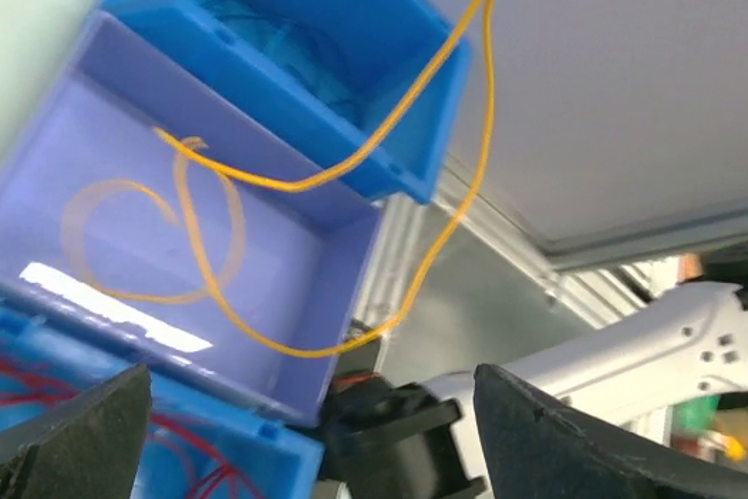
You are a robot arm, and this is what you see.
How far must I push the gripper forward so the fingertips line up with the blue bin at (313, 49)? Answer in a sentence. Counting only the direction the gripper points, the blue bin at (313, 49) is ahead of the jaw tips by 39.0 cm.
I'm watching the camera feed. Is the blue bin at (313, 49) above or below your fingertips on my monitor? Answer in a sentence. The blue bin at (313, 49) appears above the fingertips in the picture.
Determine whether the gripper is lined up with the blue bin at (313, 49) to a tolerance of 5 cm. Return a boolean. False
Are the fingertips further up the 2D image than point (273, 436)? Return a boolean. True.
